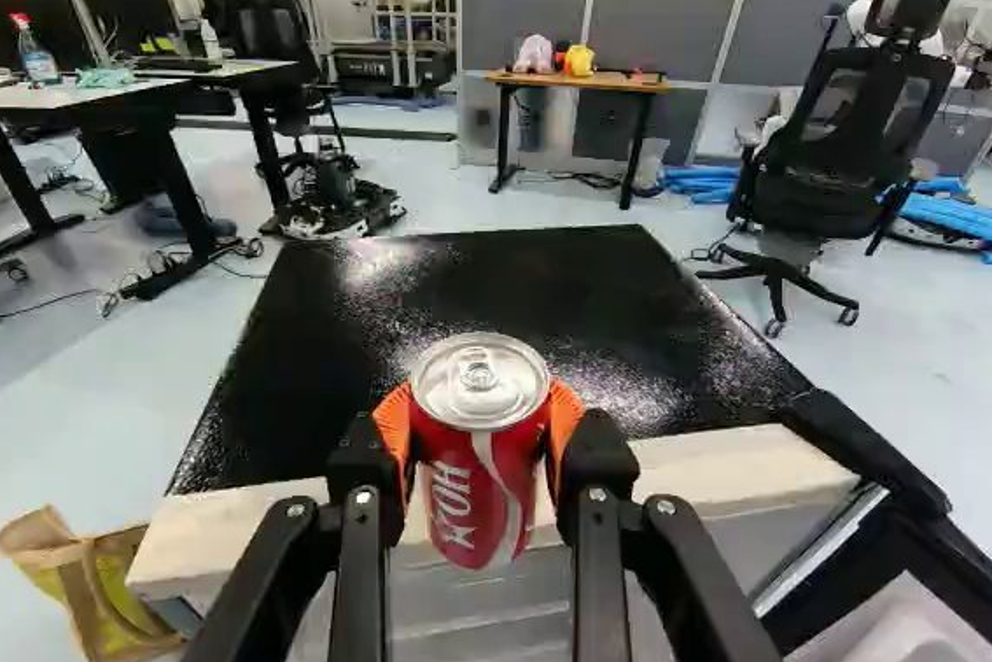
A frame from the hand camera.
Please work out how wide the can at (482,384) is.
0.047m.
